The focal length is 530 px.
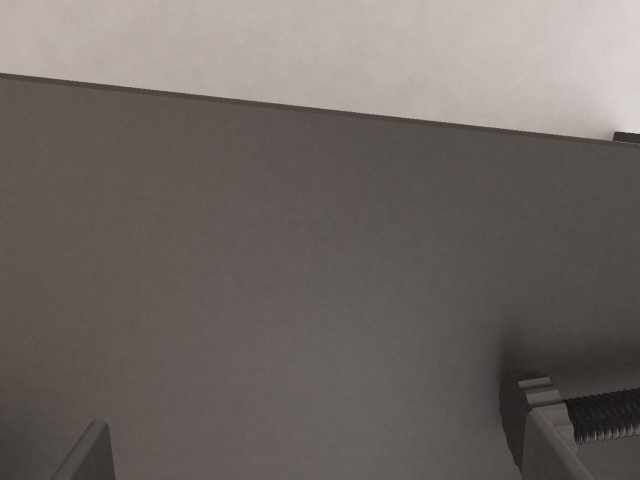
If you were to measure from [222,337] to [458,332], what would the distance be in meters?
0.109

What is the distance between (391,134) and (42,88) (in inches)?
5.54

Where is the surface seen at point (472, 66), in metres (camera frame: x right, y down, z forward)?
(0.253, -0.288, 0.886)

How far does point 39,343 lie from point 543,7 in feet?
2.970

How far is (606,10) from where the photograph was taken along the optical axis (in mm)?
877

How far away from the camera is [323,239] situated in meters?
0.233

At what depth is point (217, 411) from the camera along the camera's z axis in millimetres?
251

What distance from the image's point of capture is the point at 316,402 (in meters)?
0.253

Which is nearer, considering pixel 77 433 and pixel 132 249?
pixel 132 249

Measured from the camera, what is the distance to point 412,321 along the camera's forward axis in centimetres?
24.6

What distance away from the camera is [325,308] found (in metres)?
0.241

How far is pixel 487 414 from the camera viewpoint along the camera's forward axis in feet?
0.857

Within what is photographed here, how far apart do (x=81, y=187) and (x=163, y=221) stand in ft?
0.117

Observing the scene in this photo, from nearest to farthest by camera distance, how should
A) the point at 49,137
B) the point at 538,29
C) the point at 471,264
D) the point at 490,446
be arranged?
the point at 49,137 → the point at 471,264 → the point at 490,446 → the point at 538,29

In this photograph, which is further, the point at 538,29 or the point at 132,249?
the point at 538,29

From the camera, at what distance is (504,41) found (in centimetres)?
87.9

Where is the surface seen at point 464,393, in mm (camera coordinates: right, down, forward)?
(70, 74, 257)
